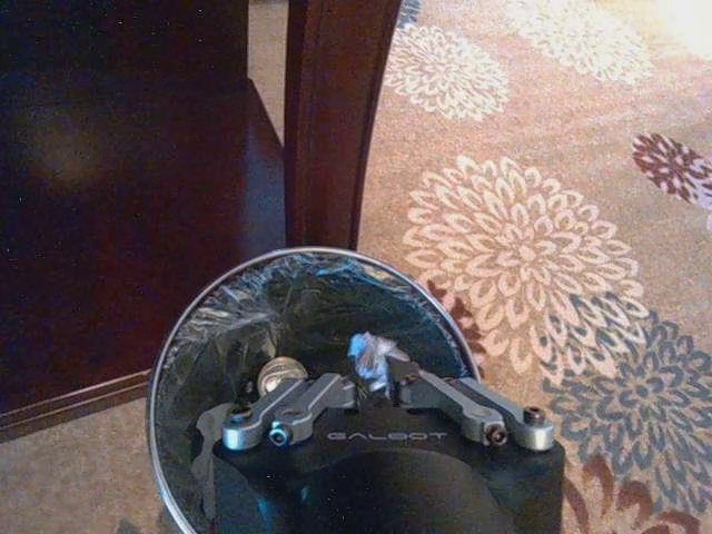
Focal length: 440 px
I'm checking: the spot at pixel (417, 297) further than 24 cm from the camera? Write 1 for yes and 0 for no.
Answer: 1
